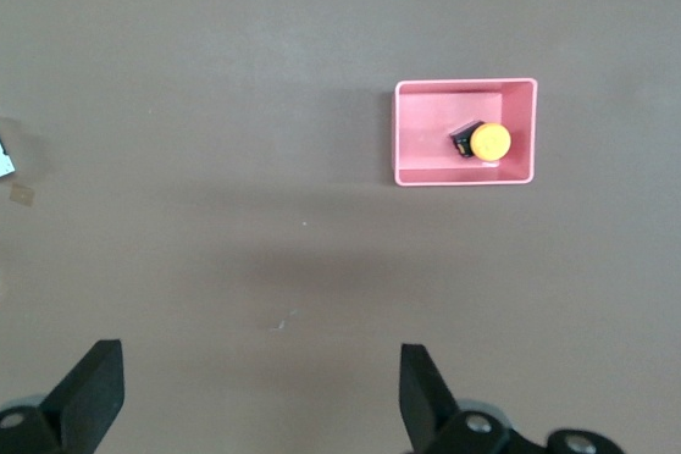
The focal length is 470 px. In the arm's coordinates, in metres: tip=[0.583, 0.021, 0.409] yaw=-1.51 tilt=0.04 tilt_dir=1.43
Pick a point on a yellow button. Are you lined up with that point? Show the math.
Yellow button: pixel (491, 139)
Where the gripper would land: (299, 196)
Offset right in the picture ≈ 0.197 m
Offset up in the picture ≈ 0.067 m
Picture right, in the arm's axes = (cos(yaw), sin(yaw)) = (cos(-1.51), sin(-1.51)) = (0.061, -0.998)
Picture up, in the arm's axes = (-sin(yaw), cos(yaw)) = (0.998, 0.061)
Move = offset right × picture right + offset up × picture up = 0.197 × (0.061, -0.998) + 0.067 × (0.998, 0.061) = (0.079, -0.193) m
New position = tip + move = (0.583, 0.021) + (0.079, -0.193) = (0.662, -0.172) m
Distance to move = √(0.079² + (-0.193)²) = 0.209 m
Lined up (within 0.02 m)? 0.209 ≥ 0.02, so no
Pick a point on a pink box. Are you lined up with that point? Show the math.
Pink box: pixel (431, 109)
Where the gripper would land: (299, 196)
Offset right in the picture ≈ 0.156 m
Offset up in the picture ≈ 0.102 m
Picture right, in the arm's axes = (cos(yaw), sin(yaw)) = (cos(-1.51), sin(-1.51)) = (0.061, -0.998)
Picture up, in the arm's axes = (-sin(yaw), cos(yaw)) = (0.998, 0.061)
Move = offset right × picture right + offset up × picture up = 0.156 × (0.061, -0.998) + 0.102 × (0.998, 0.061) = (0.111, -0.149) m
New position = tip + move = (0.583, 0.021) + (0.111, -0.149) = (0.694, -0.128) m
Distance to move = √(0.111² + (-0.149)²) = 0.186 m
Lined up (within 0.02 m)? 0.186 ≥ 0.02, so no
